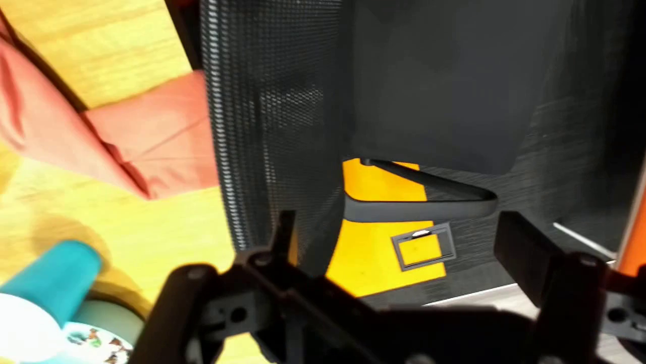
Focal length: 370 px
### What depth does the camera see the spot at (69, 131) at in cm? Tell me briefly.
About 39.5 cm.

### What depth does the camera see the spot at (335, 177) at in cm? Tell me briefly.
It's about 46.8 cm away.

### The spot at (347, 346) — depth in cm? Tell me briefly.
I'd say 7.7 cm.

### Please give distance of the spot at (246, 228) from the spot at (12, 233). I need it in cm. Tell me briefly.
I'd say 41.4 cm.

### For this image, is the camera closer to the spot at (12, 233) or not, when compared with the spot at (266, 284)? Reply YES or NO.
NO

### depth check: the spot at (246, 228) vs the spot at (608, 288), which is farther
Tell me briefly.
The spot at (246, 228) is the more distant one.

